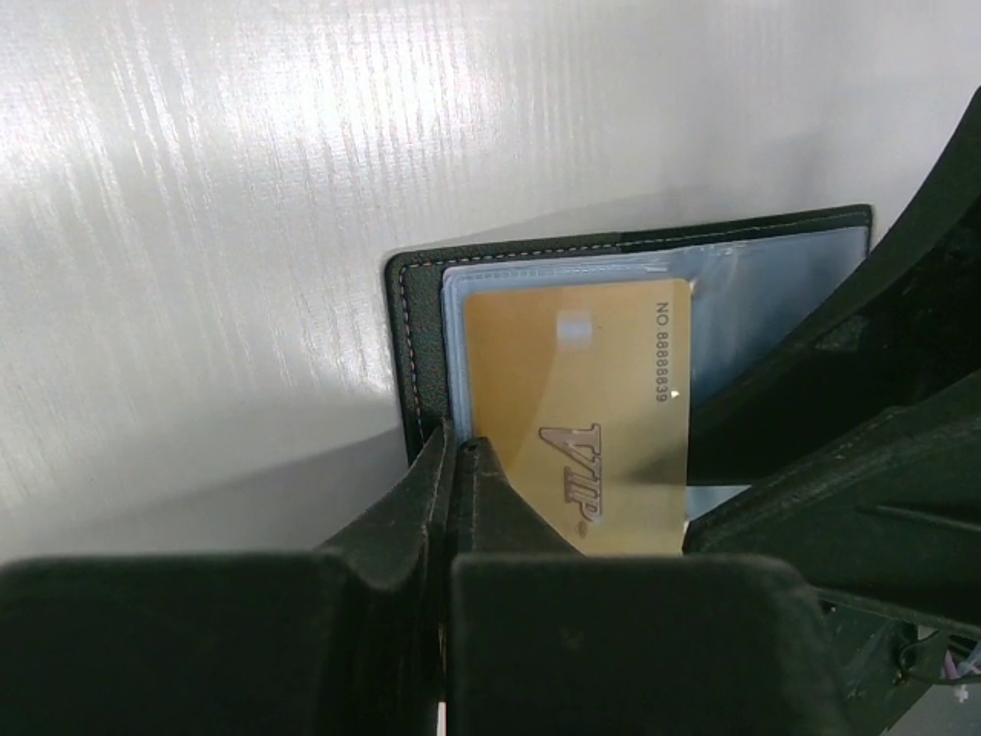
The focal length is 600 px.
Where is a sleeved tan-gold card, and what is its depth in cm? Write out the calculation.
Position in the image: (580, 368)
Edge pixels: (474, 417), (687, 417)
Apparent size = 687 - 474 = 213 px
Real size ~ 5.7 cm
Distance from the camera = focal length * real size / apparent size = 600 * 5.7 / 213 = 16.1 cm
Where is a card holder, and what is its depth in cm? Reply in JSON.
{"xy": [414, 272], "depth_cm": 13.8}
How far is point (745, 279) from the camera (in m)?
0.17
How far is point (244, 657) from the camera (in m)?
0.03
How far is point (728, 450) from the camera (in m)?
0.16
